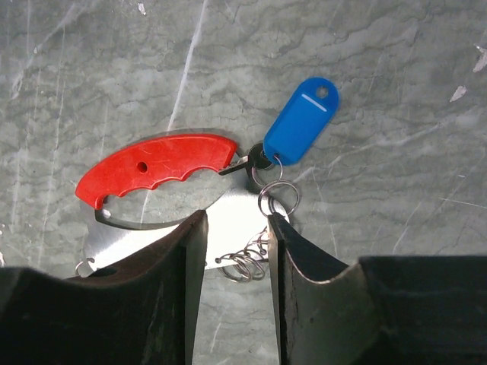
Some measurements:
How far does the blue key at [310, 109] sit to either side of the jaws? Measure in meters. Right 0.033 m.
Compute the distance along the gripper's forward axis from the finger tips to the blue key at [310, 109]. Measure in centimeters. 3.8 cm.
